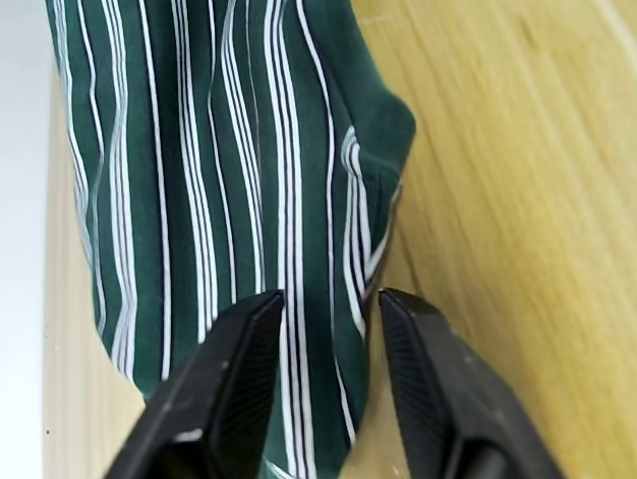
- the depth at pixel (547, 203)?
- Seen from the camera, pixel (547, 203) lies at a depth of 3.2in.
- Distance of pixel (593, 370) from camera < 5in? (Y/N)
- Y
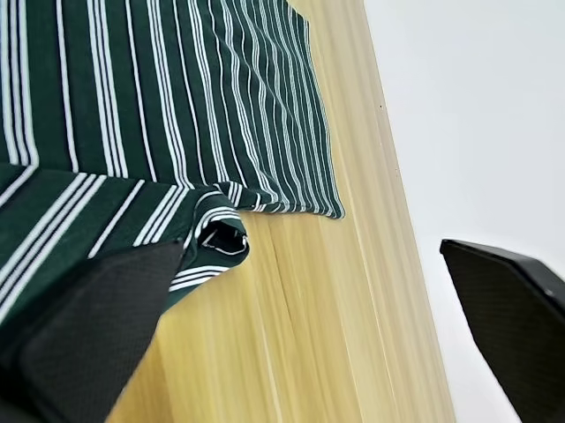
- the depth at pixel (15, 123)?
- Seen from the camera, pixel (15, 123) lies at a depth of 4.4in.
- Distance of pixel (288, 281) from camera < 20in? (Y/N)
- Y
